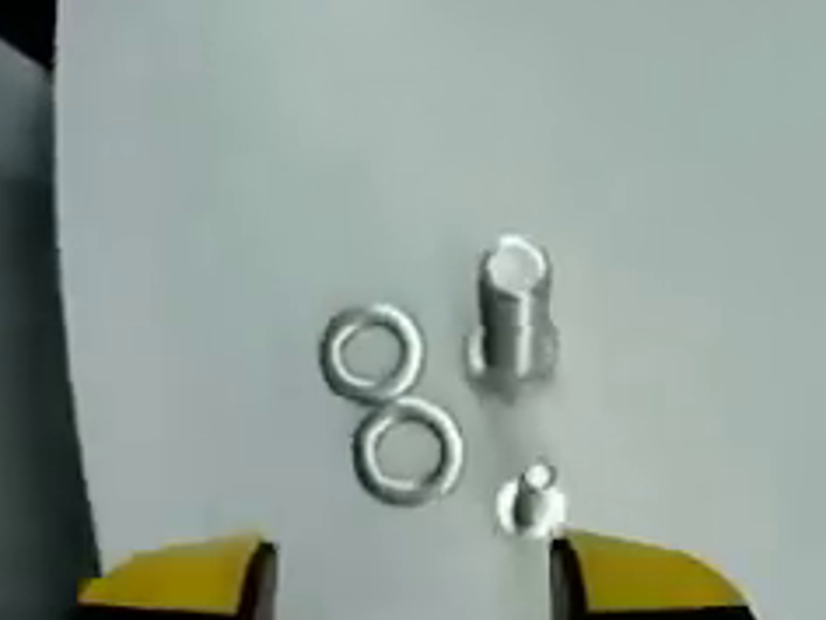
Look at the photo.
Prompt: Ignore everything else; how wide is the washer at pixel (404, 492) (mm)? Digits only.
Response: 36

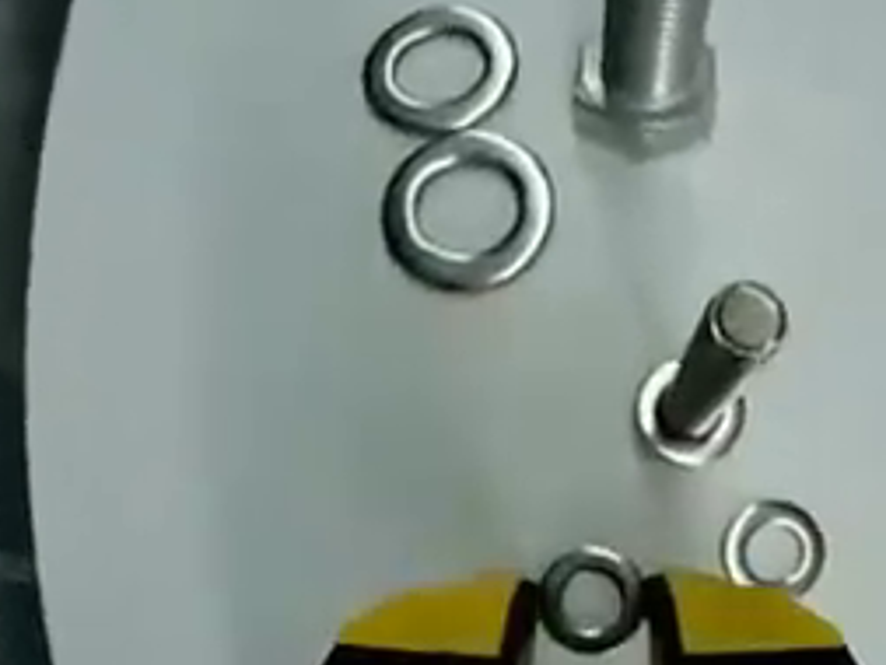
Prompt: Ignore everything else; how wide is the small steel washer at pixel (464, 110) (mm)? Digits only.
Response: 36

